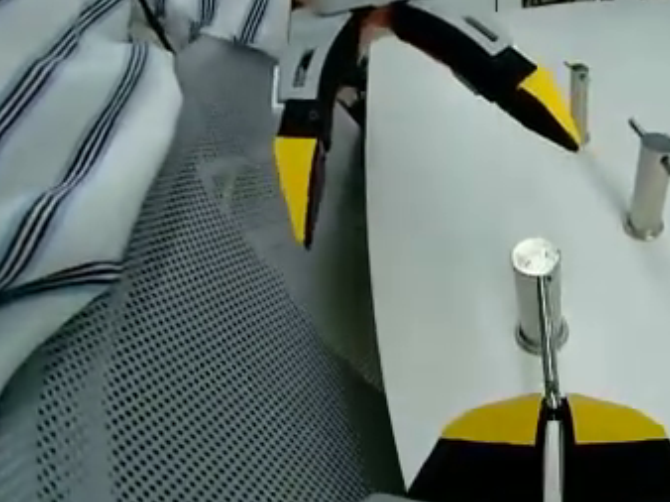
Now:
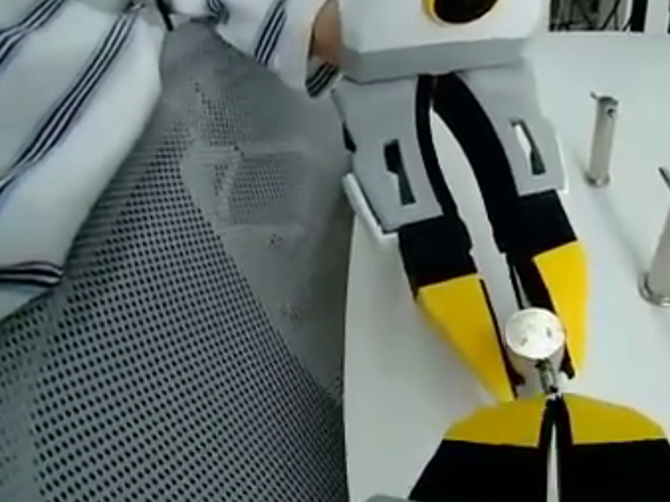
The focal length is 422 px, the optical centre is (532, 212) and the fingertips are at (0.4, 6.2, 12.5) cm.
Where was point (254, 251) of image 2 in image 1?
[279, 248]
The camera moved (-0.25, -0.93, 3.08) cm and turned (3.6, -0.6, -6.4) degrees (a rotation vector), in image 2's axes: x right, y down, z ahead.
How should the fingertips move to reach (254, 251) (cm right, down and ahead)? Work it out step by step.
In image 1: (279, 248)
Lens distortion: too large to triangulate
Depth ≈ 20.3 cm
Right of the camera ≈ -16.0 cm
Down from the camera ≈ 2.2 cm
Offset = (right, down, depth) − fingertips = (-16.0, 2.2, 20.3) − (0.4, 6.2, 12.5) = (-16.4, -4.0, 7.8) cm
Would the fingertips close on that exact spot? no
